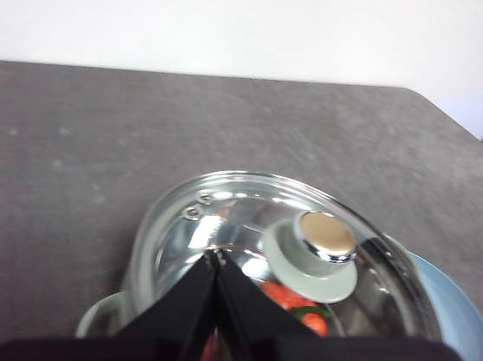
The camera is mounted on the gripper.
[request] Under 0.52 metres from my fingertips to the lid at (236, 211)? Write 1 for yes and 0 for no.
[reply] 1
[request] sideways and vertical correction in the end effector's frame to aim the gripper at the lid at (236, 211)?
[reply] right by 0.019 metres / down by 0.079 metres
